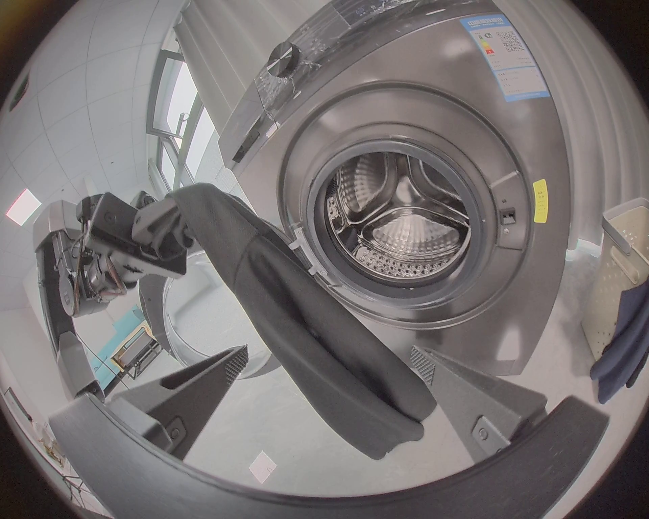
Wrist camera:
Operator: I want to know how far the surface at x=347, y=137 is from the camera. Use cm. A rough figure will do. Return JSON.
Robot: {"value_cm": 22}
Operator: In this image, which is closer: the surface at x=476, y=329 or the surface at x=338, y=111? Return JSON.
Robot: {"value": "surface at x=338, y=111"}
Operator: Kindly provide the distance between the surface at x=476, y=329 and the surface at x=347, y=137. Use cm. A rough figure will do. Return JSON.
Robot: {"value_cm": 41}
